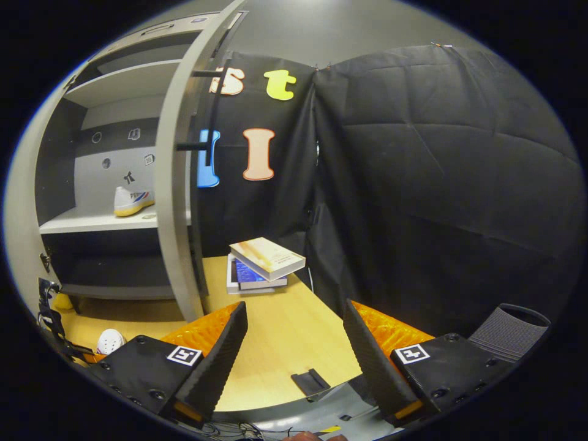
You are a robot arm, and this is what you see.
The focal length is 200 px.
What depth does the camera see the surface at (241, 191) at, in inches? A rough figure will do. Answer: 35
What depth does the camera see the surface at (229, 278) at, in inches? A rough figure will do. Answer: 24
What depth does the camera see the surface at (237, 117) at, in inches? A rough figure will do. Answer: 30
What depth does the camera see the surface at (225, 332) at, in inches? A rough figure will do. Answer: 4
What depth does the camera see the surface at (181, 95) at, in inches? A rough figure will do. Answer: 4
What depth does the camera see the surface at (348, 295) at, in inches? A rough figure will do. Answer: 35
